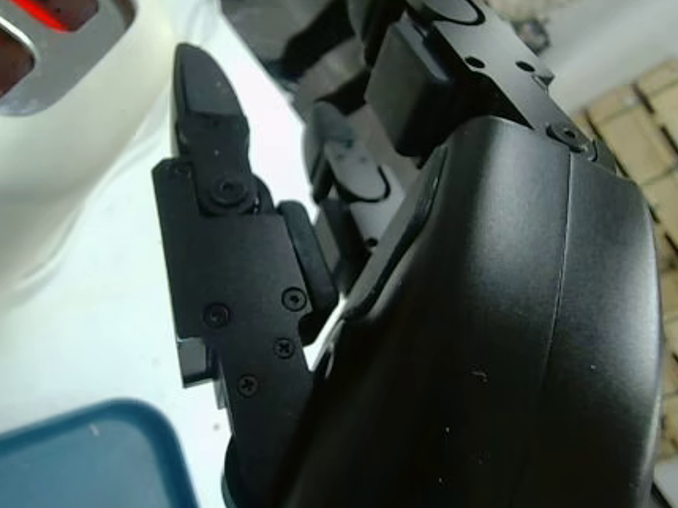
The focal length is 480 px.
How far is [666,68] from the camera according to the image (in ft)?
8.556

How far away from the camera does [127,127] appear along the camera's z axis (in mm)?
133

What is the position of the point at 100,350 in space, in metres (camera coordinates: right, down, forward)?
(-0.133, 0.054, 0.265)

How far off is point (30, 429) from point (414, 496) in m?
0.227

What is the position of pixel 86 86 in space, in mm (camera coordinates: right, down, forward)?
(-68, -45, 123)

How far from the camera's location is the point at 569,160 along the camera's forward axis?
0.073 metres

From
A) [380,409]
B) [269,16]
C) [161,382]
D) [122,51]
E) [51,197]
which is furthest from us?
[269,16]

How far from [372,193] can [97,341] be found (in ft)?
0.714

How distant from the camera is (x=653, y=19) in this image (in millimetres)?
2724

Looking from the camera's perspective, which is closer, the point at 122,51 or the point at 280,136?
the point at 122,51

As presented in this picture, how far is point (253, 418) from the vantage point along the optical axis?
6.8 centimetres

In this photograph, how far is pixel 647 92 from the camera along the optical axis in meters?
2.668

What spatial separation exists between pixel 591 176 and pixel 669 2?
3.505 meters

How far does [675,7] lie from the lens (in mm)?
2668

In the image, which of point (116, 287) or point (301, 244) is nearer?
point (301, 244)

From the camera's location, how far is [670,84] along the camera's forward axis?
261.2 cm

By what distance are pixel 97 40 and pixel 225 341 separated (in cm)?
11.8

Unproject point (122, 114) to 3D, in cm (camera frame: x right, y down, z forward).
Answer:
(-6.1, -3.9, 13.1)

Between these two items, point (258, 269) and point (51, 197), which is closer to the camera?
point (258, 269)

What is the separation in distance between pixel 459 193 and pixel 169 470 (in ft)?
0.836

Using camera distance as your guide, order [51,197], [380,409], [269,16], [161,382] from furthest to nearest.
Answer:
1. [269,16]
2. [161,382]
3. [51,197]
4. [380,409]

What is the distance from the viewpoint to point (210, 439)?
0.969ft

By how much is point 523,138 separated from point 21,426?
250mm
